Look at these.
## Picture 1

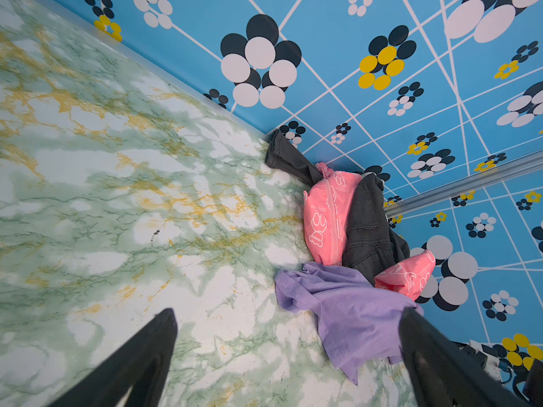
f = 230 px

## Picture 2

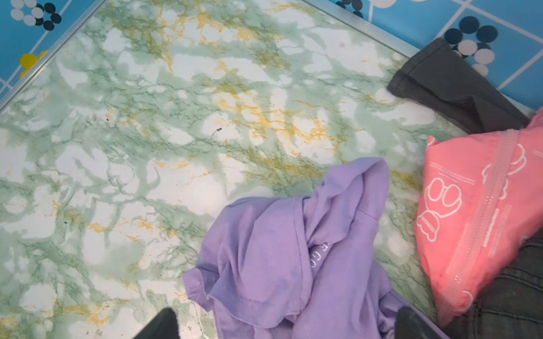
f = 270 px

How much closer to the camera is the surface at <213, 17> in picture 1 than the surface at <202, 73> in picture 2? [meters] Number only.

0.077

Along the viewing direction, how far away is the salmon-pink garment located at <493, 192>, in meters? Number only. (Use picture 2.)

0.283

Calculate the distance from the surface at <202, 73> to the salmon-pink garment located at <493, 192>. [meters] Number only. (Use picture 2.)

0.423

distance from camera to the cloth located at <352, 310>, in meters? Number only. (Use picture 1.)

0.435

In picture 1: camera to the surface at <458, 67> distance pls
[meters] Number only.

0.407

